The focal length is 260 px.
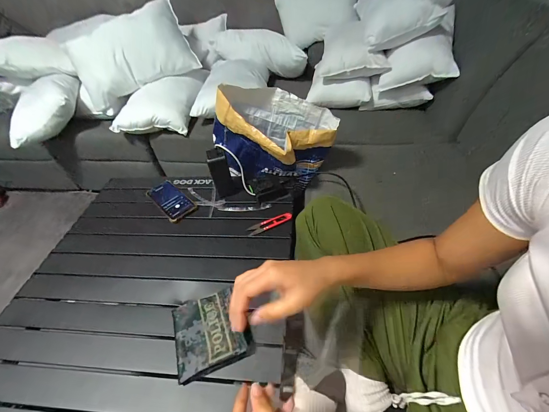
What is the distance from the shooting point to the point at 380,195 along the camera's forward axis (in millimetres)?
787

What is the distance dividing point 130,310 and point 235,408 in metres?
0.35

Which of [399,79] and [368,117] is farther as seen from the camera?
[368,117]

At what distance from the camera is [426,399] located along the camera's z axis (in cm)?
33.5

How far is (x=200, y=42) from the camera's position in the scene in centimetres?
128.9

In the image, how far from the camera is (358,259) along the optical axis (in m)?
0.35

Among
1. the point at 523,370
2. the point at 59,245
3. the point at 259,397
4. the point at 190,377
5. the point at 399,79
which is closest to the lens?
the point at 523,370

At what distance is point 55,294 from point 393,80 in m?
1.20

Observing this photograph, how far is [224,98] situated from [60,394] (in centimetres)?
67.3

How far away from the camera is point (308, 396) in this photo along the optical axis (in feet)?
1.41

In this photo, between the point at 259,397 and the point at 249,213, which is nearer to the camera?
the point at 259,397

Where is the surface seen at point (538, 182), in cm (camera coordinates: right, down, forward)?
(21.7, -2.0, 21.3)

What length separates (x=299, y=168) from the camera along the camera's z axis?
2.555 ft

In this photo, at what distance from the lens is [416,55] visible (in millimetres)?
924

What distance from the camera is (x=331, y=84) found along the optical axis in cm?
105.4

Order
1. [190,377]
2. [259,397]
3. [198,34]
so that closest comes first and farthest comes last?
[259,397]
[190,377]
[198,34]

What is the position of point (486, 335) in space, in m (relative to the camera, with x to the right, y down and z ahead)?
(0.266, 0.163, 0.324)

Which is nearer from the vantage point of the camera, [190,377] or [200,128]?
[190,377]

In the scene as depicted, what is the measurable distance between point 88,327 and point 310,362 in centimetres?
43.4

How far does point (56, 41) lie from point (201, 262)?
1.17 meters

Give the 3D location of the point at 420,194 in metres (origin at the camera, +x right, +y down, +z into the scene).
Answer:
(0.433, -0.033, 0.765)

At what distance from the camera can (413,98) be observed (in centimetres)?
101.3

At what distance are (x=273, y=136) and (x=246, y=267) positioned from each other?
0.48 m
